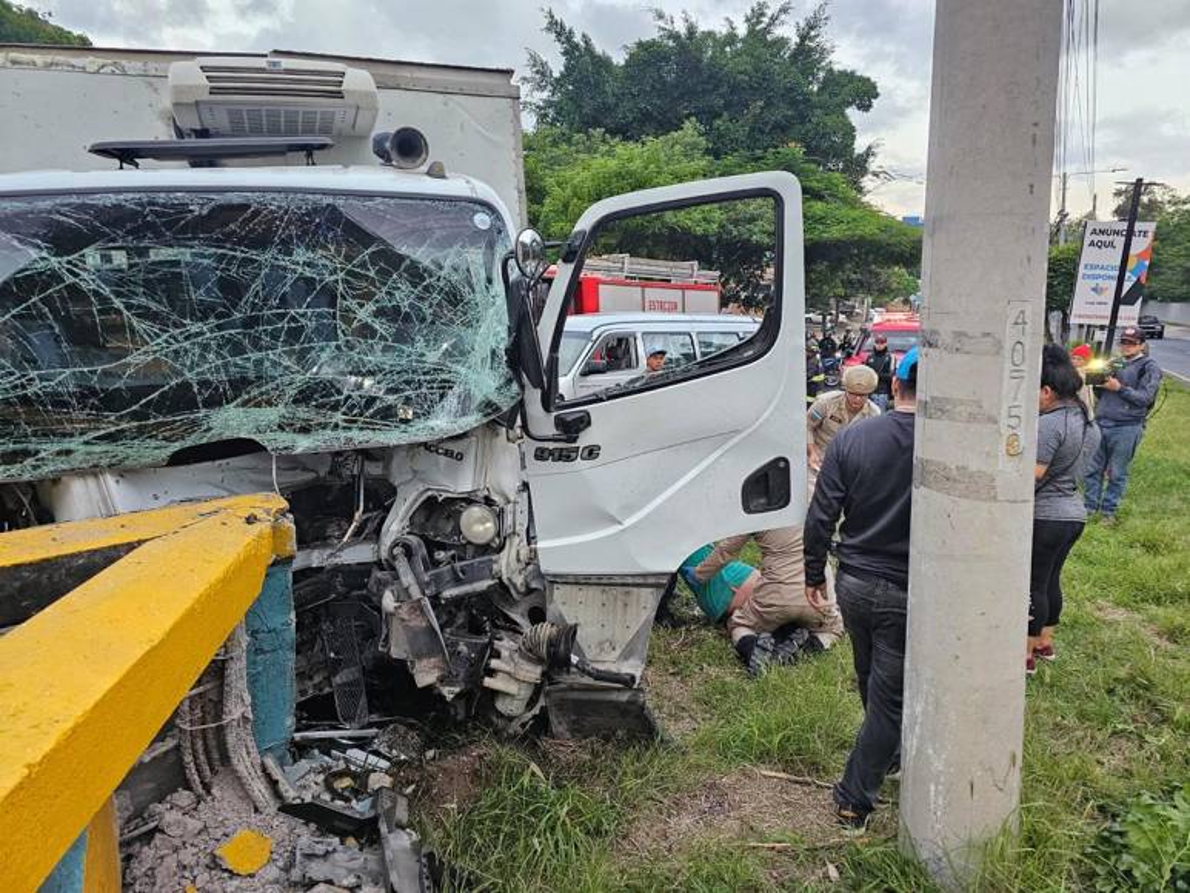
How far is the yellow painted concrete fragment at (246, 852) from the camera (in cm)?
181.3
